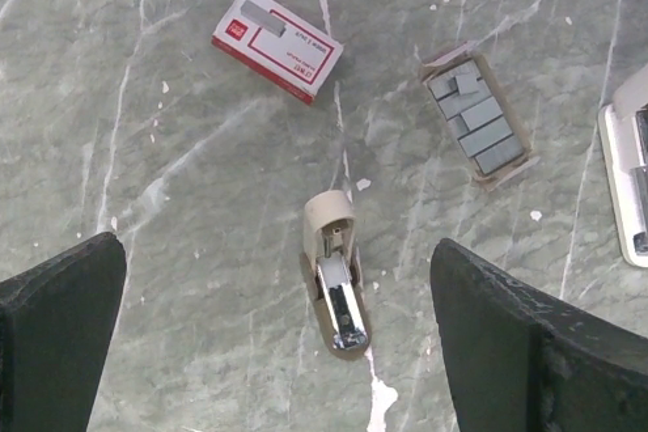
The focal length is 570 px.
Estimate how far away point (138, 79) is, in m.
0.326
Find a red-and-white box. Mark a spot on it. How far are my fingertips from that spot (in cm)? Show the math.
Where the fingertips would meet: pixel (275, 248), depth ≈ 14.9 cm
Red-and-white box: pixel (263, 34), depth ≈ 32.3 cm
Ahead = object depth - fingertip depth = 32.3 - 14.9 = 17.4 cm
Right of the fingertips ≈ -1.4 cm
Down from the fingertips ≈ -10.1 cm
Straight-line distance = √(ahead² + right² + down²) = √(17.4² + (-1.4)² + (-10.1)²) = 20.2 cm
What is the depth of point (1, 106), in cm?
31.4
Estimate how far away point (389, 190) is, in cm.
34.2
